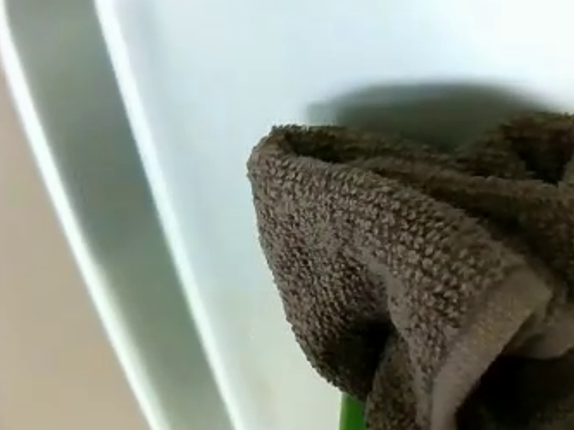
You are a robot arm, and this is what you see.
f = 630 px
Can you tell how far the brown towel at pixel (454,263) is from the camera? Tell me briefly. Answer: 3.9 inches or so.
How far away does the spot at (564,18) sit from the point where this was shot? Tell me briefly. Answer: 4.0 inches from the camera.
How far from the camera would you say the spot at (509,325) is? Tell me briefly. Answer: About 3.8 inches from the camera.
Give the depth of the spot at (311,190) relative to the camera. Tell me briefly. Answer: 4.6 inches from the camera.
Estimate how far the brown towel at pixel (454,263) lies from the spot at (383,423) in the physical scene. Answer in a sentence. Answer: It comes to 1.4 inches.
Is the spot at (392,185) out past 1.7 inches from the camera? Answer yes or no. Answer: Yes
